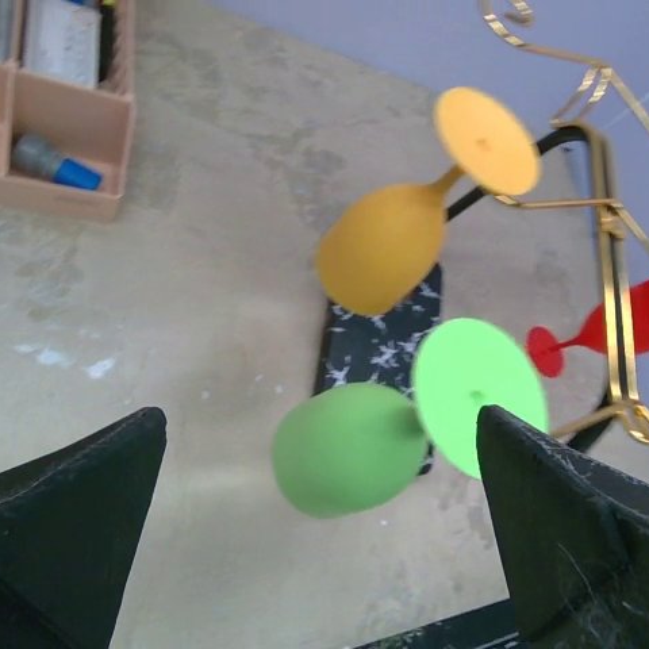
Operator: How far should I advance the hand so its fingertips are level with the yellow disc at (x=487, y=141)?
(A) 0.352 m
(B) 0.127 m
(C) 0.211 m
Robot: C
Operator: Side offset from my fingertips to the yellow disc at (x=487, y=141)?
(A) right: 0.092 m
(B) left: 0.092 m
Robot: A
